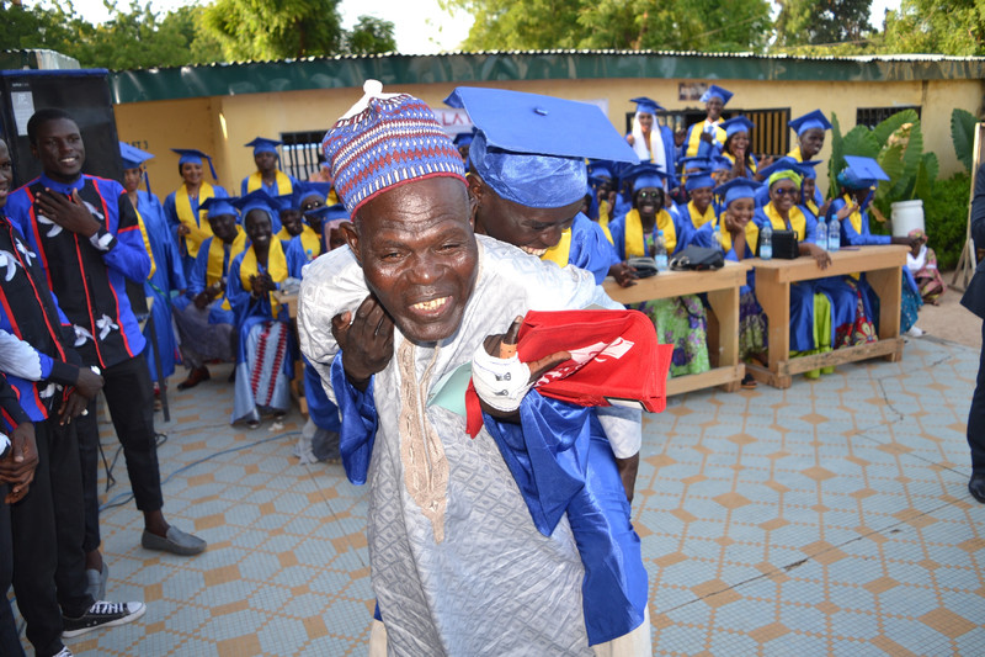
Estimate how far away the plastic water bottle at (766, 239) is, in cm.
580.5
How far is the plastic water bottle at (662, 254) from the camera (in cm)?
566.0
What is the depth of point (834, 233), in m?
6.078
